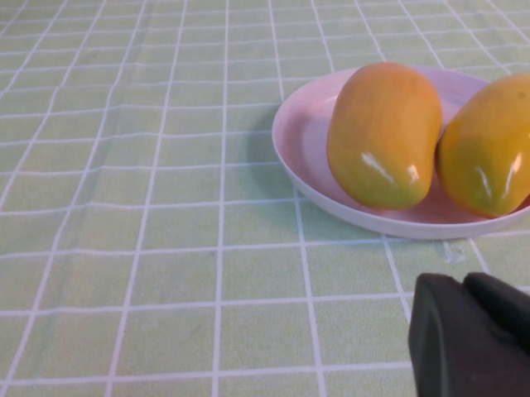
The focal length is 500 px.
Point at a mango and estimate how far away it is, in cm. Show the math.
Location: (385, 123)
Edges: (329, 125), (435, 145)
Size in the image = sqrt((435 - 329)**2 + (145 - 125)**2) = 108 px
Actual size ~ 6.3 cm
Distance from the camera = focal length * actual size / size in the image = 500 * 6.3 / 108 = 29.2 cm
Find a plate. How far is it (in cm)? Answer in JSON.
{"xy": [301, 123], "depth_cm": 37.5}
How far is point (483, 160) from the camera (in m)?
0.266
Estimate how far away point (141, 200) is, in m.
0.325
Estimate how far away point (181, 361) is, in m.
0.238
